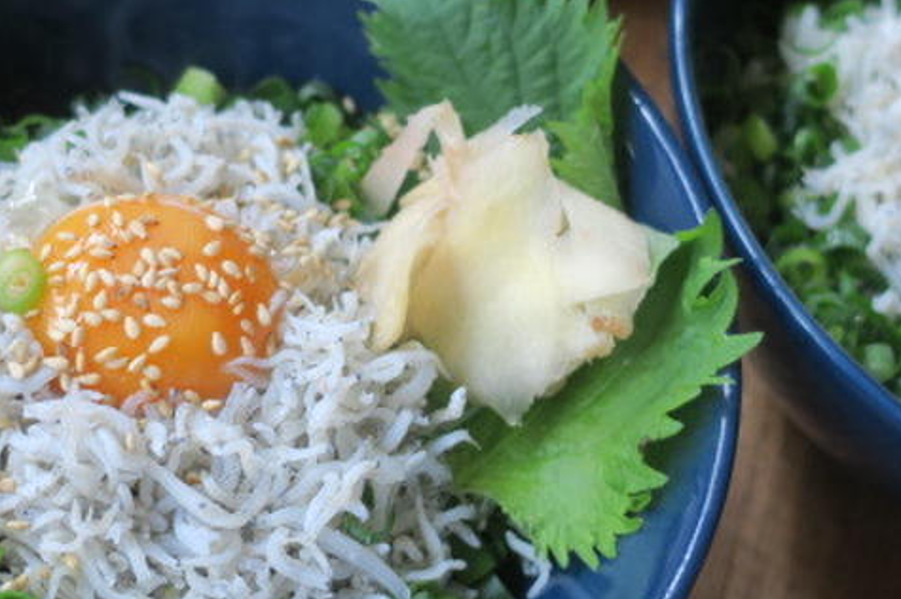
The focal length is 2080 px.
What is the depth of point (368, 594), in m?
0.30
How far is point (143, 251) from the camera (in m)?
0.30
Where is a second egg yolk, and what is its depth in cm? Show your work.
Pixel: (152, 298)
Edges: (46, 290), (277, 308)
Apparent size = sqrt((277 - 46)^2 + (308 - 290)^2) = 232 px
Physical size ≈ 3.3 cm
Distance from the camera = focal length * physical size / apparent size = 2080 * 3.3 / 232 = 29.6 cm
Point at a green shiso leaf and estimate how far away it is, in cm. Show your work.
Pixel: (611, 414)
Edges: (520, 527), (729, 262)
Apparent size = sqrt((729 - 520)^2 + (527 - 262)^2) = 337 px
Physical size ≈ 4.9 cm
Distance from the camera = focal length * physical size / apparent size = 2080 * 4.9 / 337 = 30.2 cm
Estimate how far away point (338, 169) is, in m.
0.34
